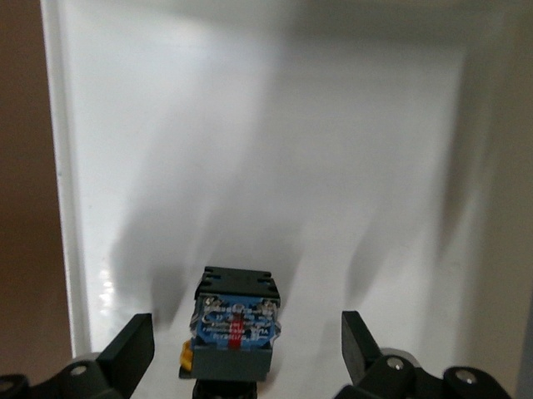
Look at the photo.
- Is the fingertip distance to the button seen at (235, 325) shorter than 2 inches? Answer yes or no.
- Yes
